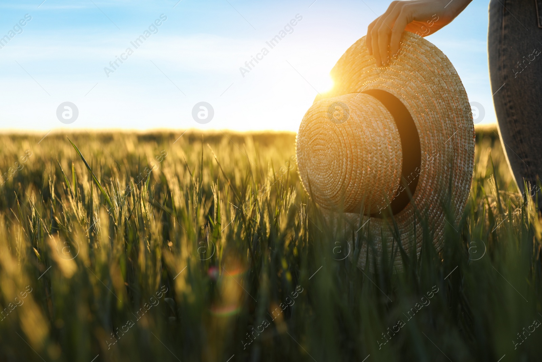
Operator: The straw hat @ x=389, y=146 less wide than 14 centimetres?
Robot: No.
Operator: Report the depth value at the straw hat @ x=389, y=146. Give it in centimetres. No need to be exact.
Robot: That's 65 centimetres.
